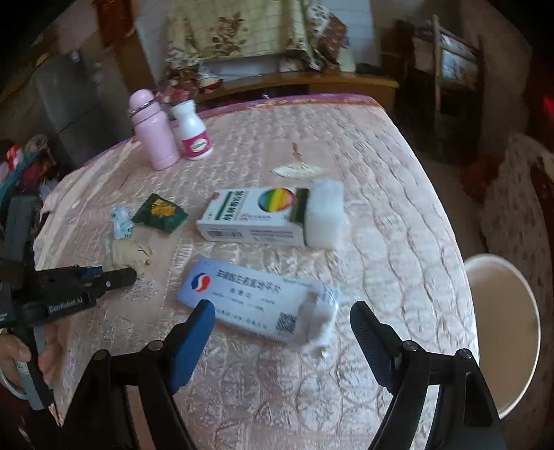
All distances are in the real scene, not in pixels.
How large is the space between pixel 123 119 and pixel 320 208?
2378 millimetres

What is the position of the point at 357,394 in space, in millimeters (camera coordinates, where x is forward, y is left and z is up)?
(111, -54, -103)

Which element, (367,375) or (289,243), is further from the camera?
(289,243)

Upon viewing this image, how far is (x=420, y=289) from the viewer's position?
148 mm

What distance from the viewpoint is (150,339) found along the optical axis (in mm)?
155

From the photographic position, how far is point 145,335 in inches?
6.24

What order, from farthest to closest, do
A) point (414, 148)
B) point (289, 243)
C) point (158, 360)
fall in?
point (414, 148) → point (289, 243) → point (158, 360)

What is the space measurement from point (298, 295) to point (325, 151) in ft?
0.77

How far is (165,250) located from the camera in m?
0.22

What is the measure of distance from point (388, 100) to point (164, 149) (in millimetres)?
1267

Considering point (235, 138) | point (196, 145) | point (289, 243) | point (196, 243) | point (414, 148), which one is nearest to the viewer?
point (289, 243)

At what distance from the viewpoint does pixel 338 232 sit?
166 mm

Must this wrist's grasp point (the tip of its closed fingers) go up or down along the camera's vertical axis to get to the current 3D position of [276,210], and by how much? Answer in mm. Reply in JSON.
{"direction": "up", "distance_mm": 65}

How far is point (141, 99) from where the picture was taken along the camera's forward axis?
0.793ft

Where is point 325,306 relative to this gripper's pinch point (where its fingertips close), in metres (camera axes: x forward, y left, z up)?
(0.010, -0.030, -0.007)

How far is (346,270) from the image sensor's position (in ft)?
0.56

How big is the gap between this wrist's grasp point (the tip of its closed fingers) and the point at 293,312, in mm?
18

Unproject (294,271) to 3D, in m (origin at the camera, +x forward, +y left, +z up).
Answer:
(0.180, -0.013, -0.024)

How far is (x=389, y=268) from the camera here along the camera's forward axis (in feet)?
0.54

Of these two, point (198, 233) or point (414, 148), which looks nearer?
point (198, 233)

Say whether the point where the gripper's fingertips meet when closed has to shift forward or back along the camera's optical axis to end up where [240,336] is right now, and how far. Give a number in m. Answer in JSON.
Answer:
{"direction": "forward", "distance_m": 0.022}

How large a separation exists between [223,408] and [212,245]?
15.5 centimetres

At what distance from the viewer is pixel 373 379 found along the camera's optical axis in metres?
0.12

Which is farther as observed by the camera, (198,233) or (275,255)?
(198,233)

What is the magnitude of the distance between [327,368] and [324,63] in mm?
1483

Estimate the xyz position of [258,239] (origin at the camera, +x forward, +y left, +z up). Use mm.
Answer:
(195, 19, 4)

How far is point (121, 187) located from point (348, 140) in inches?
18.23
